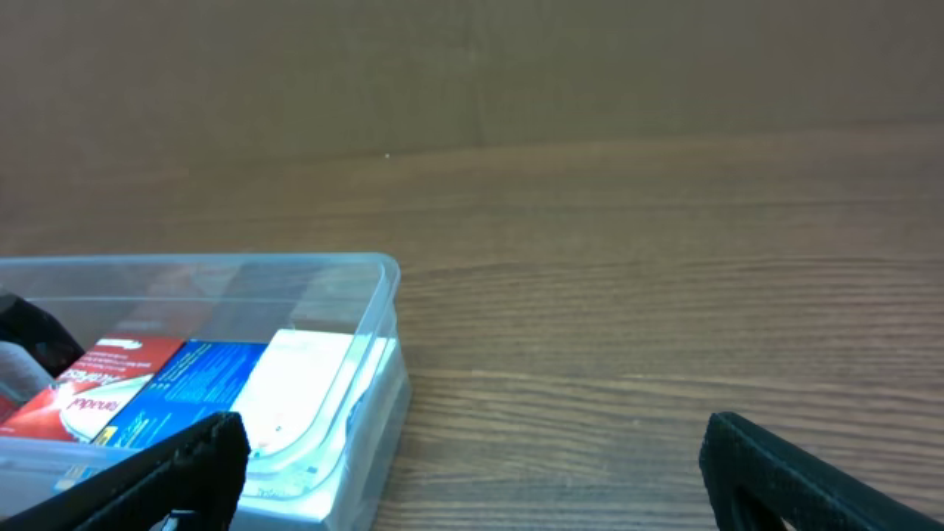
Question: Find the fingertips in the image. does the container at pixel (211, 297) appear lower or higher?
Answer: The container at pixel (211, 297) is higher in the image.

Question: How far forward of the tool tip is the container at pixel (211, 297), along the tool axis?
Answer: 20 centimeters.

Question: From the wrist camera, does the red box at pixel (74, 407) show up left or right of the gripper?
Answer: Left!

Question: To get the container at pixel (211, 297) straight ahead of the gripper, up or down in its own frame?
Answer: Shift down.

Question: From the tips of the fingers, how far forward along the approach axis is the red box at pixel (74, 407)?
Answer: About 16 centimeters along the axis.

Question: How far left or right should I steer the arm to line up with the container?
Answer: 17 centimeters left, roughly.

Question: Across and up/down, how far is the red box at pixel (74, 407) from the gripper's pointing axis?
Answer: It's 25 centimeters left and 13 centimeters down in the gripper's frame.

